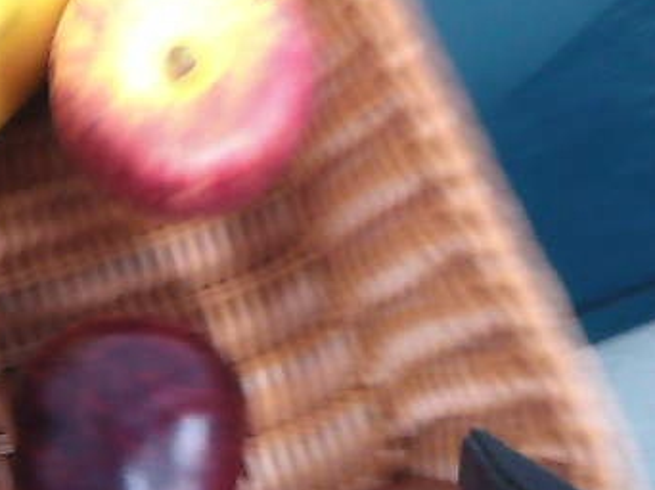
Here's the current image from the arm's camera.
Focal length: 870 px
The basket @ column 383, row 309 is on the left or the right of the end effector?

Right.

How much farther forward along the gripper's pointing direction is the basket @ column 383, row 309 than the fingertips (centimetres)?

12.5 centimetres.

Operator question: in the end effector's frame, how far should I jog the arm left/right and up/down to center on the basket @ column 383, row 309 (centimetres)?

5.1 centimetres right, 3.3 centimetres down.

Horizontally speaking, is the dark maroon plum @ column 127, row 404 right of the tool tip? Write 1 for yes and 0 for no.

0

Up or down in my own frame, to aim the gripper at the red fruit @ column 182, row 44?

Up.

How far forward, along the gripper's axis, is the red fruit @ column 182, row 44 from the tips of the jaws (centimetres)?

11.4 centimetres.

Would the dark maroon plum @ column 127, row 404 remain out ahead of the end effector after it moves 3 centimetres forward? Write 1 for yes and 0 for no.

1

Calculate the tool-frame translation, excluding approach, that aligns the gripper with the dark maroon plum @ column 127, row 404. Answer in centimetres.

1.8 centimetres left, 2.8 centimetres down.

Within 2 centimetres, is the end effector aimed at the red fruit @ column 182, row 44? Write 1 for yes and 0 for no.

0

